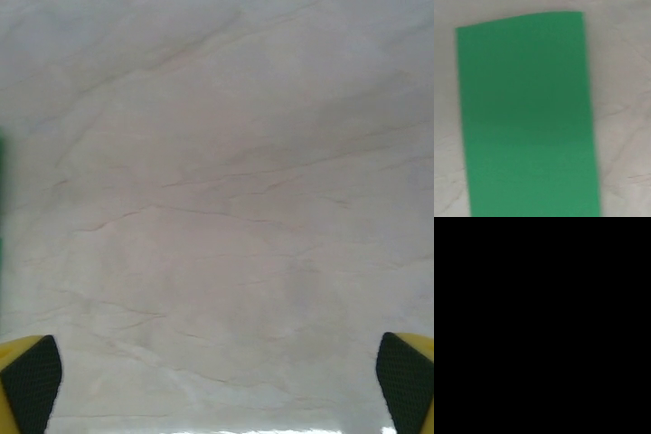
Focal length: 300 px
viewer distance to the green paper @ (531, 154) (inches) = 8.5
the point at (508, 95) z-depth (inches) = 8.8
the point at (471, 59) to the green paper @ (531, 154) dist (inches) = 3.2
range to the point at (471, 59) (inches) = 9.0
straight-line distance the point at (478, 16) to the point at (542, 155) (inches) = 4.4
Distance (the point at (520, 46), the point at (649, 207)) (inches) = 5.9
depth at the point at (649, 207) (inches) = 8.1
